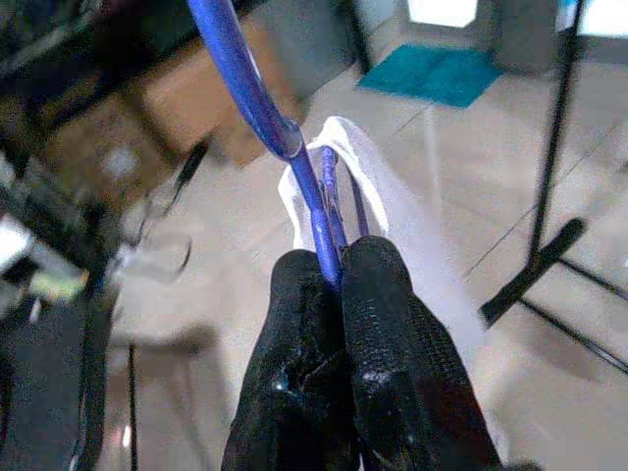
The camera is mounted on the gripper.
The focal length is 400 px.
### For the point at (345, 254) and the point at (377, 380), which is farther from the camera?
the point at (345, 254)

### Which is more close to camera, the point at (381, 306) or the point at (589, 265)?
the point at (381, 306)

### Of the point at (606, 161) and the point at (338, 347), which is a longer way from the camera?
the point at (606, 161)

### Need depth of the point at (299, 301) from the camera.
73 mm

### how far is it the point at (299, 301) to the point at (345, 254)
17 mm

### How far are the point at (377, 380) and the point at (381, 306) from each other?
13 mm

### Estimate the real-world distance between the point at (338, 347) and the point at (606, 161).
1275 mm

